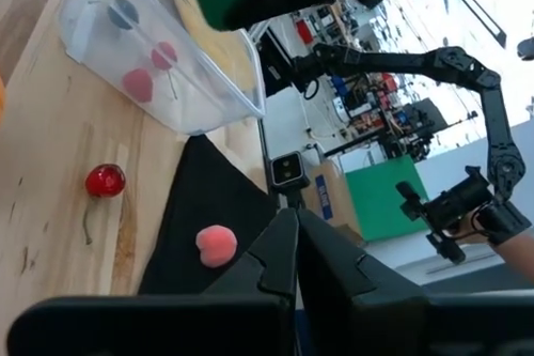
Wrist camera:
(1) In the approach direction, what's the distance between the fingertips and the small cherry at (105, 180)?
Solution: Approximately 10.1cm.
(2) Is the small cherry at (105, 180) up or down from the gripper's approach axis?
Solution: Down.
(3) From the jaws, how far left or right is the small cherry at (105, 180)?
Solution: Left by 11.3cm.
